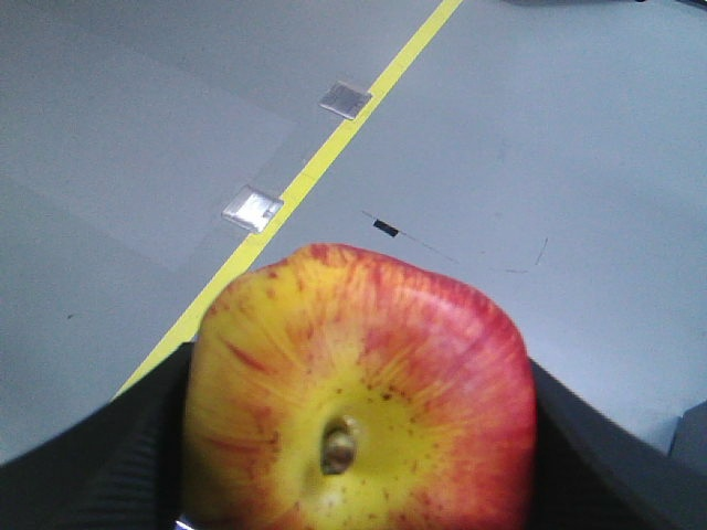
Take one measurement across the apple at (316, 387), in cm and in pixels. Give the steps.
Physical span ≈ 6.1 cm
Edges: (188, 387), (533, 387)
Span in the image = 533 - 188 = 345 px
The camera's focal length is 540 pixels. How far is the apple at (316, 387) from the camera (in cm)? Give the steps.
Depth = focal length * physical span / span in the image = 540 * 6.1 / 345 = 9.5 cm
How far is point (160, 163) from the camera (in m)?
1.45
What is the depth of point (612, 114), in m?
1.53
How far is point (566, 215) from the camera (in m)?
1.35
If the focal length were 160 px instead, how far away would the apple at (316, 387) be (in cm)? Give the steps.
Depth = focal length * physical span / span in the image = 160 * 6.1 / 345 = 2.8 cm
